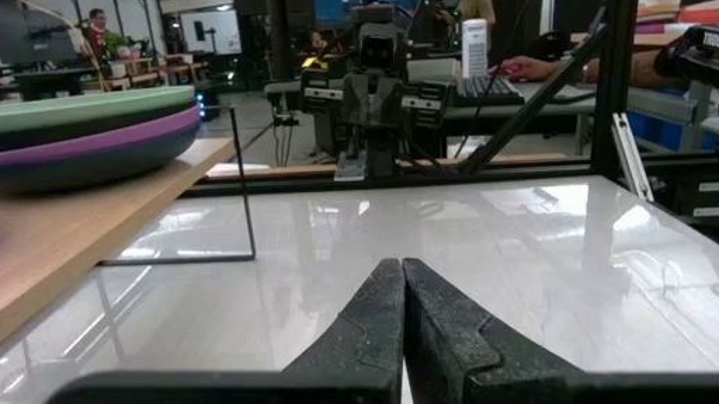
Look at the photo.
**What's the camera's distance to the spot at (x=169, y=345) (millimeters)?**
Approximately 393 millimeters.

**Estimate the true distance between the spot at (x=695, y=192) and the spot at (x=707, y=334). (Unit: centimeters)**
It's about 54.0 centimeters.

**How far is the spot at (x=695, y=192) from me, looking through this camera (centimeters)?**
Estimated at 78.0 centimeters.

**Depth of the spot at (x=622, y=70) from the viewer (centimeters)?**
It's roughly 69.8 centimeters from the lens.

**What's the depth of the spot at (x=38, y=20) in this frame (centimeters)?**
That's 358.1 centimeters.

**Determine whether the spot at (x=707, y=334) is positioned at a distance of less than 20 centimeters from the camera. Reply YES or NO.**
NO.

